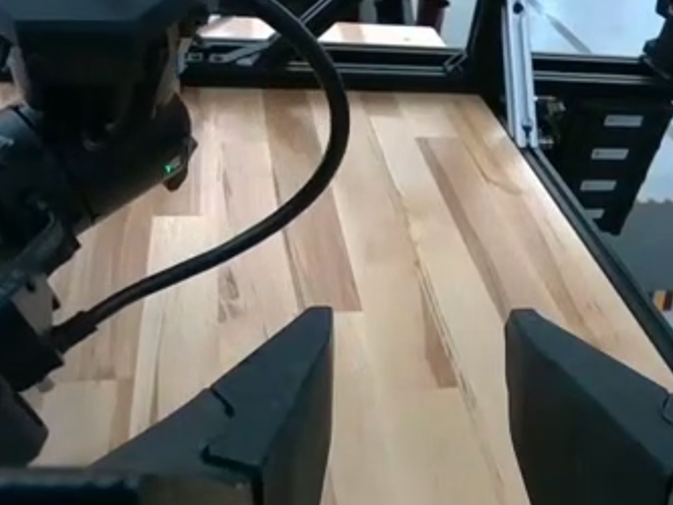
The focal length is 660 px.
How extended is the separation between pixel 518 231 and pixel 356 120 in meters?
0.199

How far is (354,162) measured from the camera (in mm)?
556

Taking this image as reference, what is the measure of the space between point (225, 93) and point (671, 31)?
1.642ft

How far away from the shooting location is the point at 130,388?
0.357 metres

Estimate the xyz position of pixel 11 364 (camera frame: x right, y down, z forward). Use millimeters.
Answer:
(-114, 39, 238)

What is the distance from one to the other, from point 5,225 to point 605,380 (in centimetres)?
21.6

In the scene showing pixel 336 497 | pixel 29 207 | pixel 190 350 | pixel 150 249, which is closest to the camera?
pixel 29 207

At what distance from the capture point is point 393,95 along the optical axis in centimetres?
66.7

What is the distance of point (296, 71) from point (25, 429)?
1.508 ft

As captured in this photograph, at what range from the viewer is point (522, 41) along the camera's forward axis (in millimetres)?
624

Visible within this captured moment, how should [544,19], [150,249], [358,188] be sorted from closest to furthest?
[150,249]
[358,188]
[544,19]

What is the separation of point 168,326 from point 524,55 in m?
0.433

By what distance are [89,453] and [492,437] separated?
204 millimetres

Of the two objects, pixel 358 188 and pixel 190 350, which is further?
pixel 358 188

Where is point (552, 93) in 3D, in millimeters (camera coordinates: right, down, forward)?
(239, -175, 706)

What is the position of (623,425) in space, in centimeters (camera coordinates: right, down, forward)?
(2.9, 1.8, 6.6)

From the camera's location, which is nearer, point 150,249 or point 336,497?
point 336,497

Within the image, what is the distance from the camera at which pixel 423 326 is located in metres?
0.413

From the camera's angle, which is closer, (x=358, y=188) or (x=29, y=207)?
(x=29, y=207)

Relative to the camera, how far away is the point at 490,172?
566 mm

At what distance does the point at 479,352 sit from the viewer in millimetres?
400

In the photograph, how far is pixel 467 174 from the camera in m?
0.559

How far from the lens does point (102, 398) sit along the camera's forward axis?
351 millimetres
